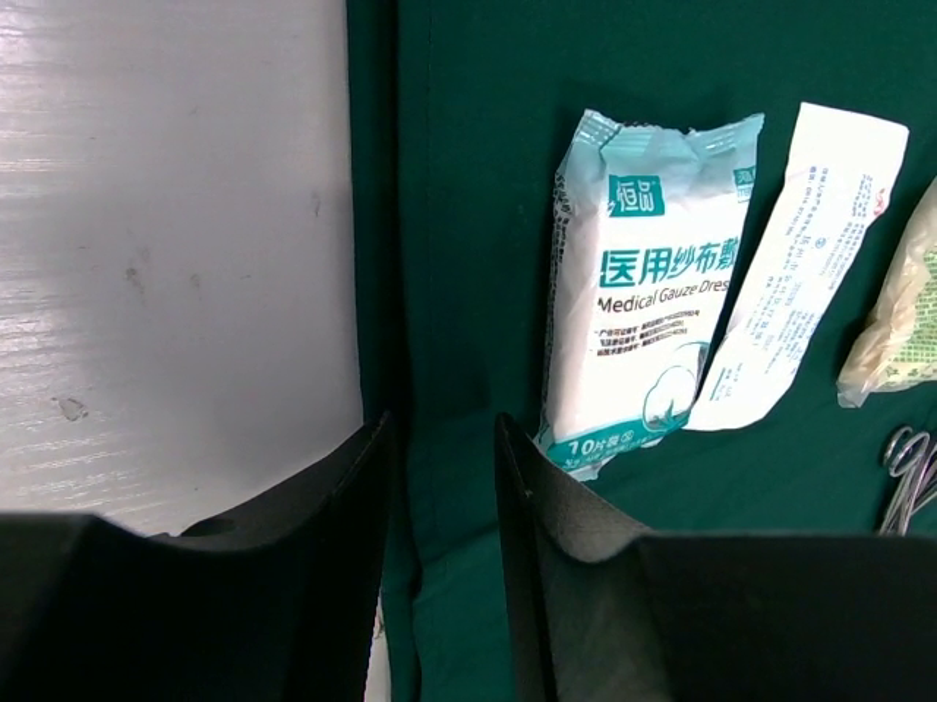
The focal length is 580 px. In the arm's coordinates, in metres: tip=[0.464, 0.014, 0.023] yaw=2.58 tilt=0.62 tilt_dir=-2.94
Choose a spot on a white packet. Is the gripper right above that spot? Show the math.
White packet: at (844, 161)
Where the gripper would land: (437, 416)
Error right in the image ~ 0.138 m
Error up in the image ~ 0.057 m
Image right, in the arm's axes = (cos(yaw), sin(yaw)) = (cos(2.58), sin(2.58)) = (-0.846, 0.533)
Image up, in the arm's axes = (-sin(yaw), cos(yaw)) = (-0.533, -0.846)
Move = error right * image right + error up * image up = 0.138 * (-0.846, 0.533) + 0.057 * (-0.533, -0.846) = (-0.147, 0.025) m
Target = tip + move = (0.464, 0.014) + (-0.147, 0.025) = (0.317, 0.039) m
Distance to move = sqrt((-0.147)**2 + 0.025**2) = 0.149 m
Lined up (within 0.02 m)? 0.149 >= 0.02, so no
